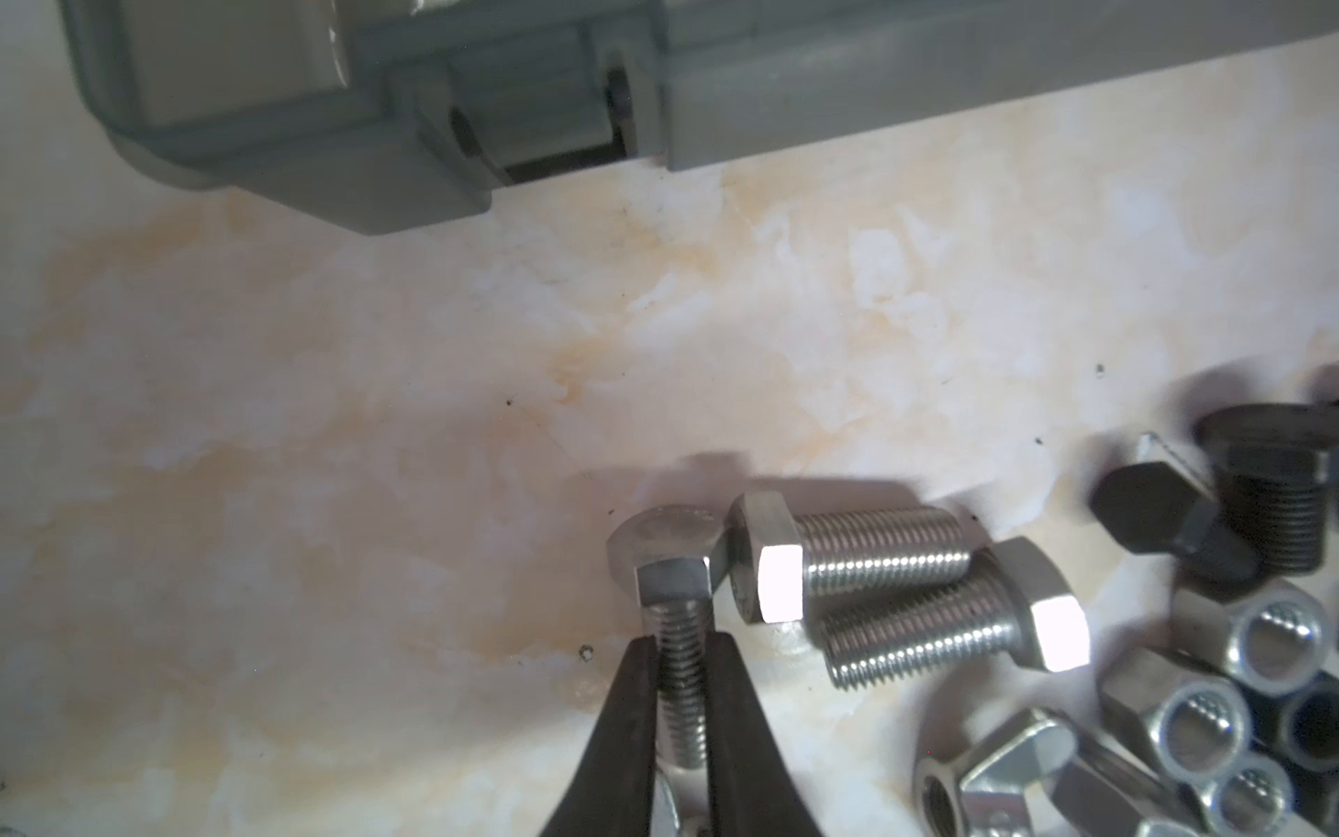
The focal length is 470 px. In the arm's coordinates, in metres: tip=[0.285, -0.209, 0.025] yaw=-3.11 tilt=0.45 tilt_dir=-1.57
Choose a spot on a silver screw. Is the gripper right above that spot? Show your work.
Silver screw: pixel (670, 554)
Spot straight below the gripper: (672, 669)
Offset right in the picture ≈ 0.000 m
Offset up in the picture ≈ 0.023 m
Picture right, in the arm's axes = (cos(yaw), sin(yaw)) = (cos(-3.11), sin(-3.11)) = (-1.000, -0.032)
Picture up, in the arm's axes = (-sin(yaw), cos(yaw)) = (0.032, -1.000)
Move = offset right × picture right + offset up × picture up = 0.000 × (-1.000, -0.032) + 0.023 × (0.032, -1.000) = (0.001, -0.023) m
Target = tip + move = (0.285, -0.209) + (0.001, -0.023) = (0.286, -0.232) m
Distance to move = √(0.001² + (-0.023)²) = 0.023 m
Lined up (within 0.02 m)? 0.023 ≥ 0.02, so no
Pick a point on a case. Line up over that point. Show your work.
Case: pixel (942, 87)
Spot straight below the gripper: (672, 669)
Offset right in the picture ≈ 0.053 m
Offset up in the picture ≈ 0.107 m
Picture right, in the arm's axes = (cos(yaw), sin(yaw)) = (cos(-3.11), sin(-3.11)) = (-1.000, -0.032)
Picture up, in the arm's axes = (-sin(yaw), cos(yaw)) = (0.032, -1.000)
Move = offset right × picture right + offset up × picture up = 0.053 × (-1.000, -0.032) + 0.107 × (0.032, -1.000) = (-0.050, -0.109) m
Target = tip + move = (0.285, -0.209) + (-0.050, -0.109) = (0.235, -0.318) m
Distance to move = √((-0.050)² + (-0.109)²) = 0.120 m
Lined up before moving (within 0.02 m)? 0.120 ≥ 0.02, so no
